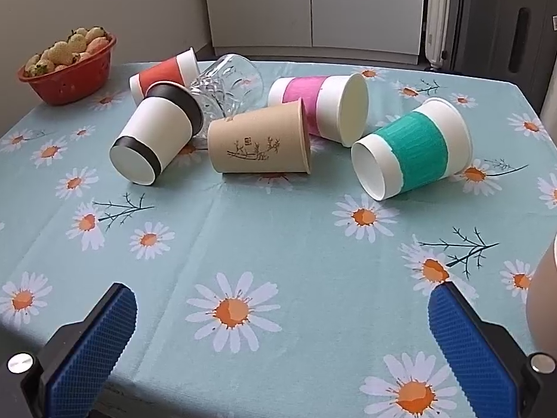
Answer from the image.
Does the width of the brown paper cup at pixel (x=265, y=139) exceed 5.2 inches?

no

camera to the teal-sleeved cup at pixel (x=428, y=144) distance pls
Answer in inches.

11.2 inches

